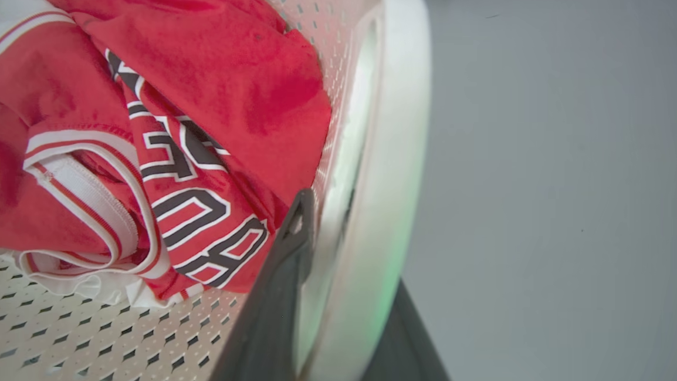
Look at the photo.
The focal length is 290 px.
### is point (611, 51) behind point (20, 30) depth-wise
Yes.

### At what distance from the camera does point (151, 97) appear, in inches?
The depth is 5.7 inches.

### What distance separates point (82, 175) from point (133, 195), in inches?
approx 1.2 inches

### From where this photo was taken, how far away is point (133, 195), in inches?
Point (133, 195) sits about 6.3 inches away.

